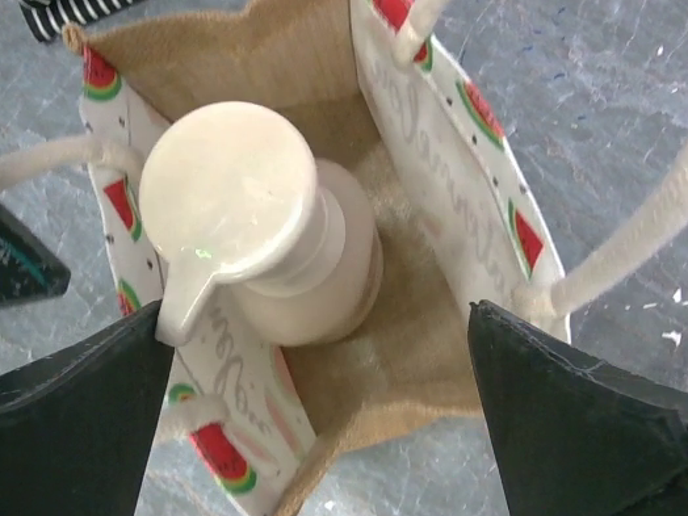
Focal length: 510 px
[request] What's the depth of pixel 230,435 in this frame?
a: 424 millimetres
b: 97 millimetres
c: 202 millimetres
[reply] c
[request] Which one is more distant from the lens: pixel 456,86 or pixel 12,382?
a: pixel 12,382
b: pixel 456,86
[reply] b
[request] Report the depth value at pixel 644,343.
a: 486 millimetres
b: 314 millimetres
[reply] b
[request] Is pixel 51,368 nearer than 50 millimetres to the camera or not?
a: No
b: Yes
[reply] a
